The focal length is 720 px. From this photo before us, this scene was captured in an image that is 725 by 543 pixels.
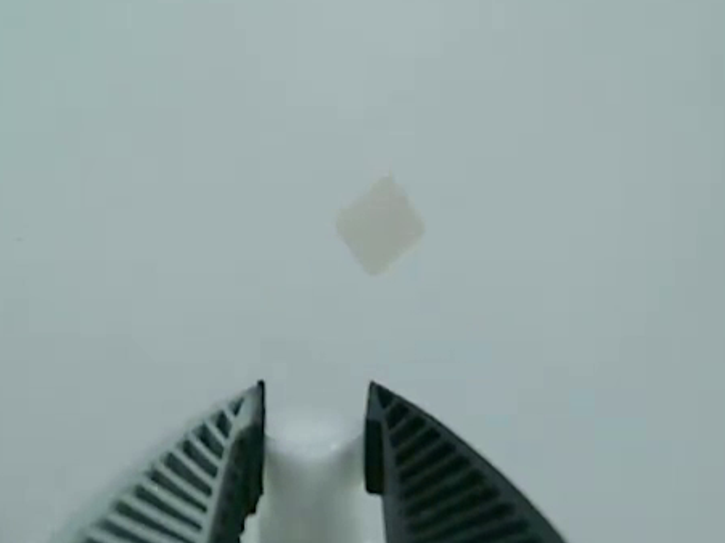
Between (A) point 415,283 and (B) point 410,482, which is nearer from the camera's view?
(B) point 410,482

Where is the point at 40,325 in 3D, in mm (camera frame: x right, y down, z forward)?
(-205, 34, 463)

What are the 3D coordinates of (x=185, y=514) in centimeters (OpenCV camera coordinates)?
(-2.3, 3.2, 9.5)

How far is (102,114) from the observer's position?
44.5cm

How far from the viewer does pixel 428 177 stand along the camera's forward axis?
53.7 cm

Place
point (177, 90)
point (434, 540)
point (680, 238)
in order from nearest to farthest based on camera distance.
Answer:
1. point (434, 540)
2. point (177, 90)
3. point (680, 238)

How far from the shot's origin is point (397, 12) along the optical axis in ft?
1.642

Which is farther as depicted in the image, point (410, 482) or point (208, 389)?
point (208, 389)

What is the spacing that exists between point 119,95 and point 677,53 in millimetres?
418

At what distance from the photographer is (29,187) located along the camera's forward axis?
440 mm

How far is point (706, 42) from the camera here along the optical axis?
1.891ft

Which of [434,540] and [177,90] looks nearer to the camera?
[434,540]

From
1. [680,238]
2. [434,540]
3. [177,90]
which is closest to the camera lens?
[434,540]

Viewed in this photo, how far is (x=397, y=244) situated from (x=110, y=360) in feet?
0.718

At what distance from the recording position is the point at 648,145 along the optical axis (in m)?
0.586

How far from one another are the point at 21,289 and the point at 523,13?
1.284 feet

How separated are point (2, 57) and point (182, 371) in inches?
8.94

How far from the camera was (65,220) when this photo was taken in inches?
17.82

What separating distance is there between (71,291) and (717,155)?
50.8 centimetres

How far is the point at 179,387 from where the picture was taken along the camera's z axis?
20.11 inches

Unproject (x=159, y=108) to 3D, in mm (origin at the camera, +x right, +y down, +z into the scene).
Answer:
(-127, -102, 457)

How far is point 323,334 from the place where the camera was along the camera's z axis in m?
0.541

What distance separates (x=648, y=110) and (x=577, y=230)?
4.26 inches
